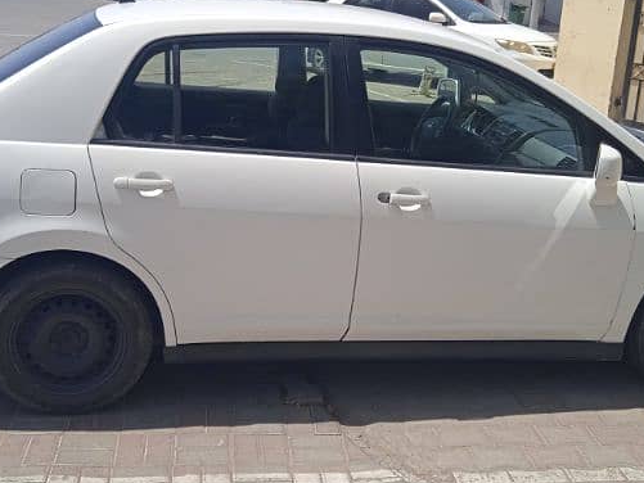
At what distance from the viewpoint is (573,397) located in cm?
417

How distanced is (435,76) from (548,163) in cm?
67

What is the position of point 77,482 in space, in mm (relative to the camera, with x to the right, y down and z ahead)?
(-918, 903, 3264)

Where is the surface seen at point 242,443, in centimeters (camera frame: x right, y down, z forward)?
(-33, 84, 360)

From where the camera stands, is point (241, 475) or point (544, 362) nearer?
point (241, 475)

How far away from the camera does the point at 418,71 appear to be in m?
4.06

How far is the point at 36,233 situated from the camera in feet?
11.0

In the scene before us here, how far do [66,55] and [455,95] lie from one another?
1763mm

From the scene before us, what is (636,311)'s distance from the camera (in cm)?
403

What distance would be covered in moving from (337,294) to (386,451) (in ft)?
2.21

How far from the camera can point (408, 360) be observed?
12.8 ft

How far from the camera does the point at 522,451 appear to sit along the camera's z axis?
3.68m

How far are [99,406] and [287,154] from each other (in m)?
1.35

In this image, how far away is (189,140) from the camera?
11.7 ft

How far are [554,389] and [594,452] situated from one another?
570mm

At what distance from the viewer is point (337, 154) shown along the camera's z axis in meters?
3.61

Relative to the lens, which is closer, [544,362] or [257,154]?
[257,154]

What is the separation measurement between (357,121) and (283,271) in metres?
0.71

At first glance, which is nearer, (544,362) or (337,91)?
(337,91)

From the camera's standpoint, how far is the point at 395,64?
12.7ft

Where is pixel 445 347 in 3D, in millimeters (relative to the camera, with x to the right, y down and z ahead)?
(553, 474, 3893)
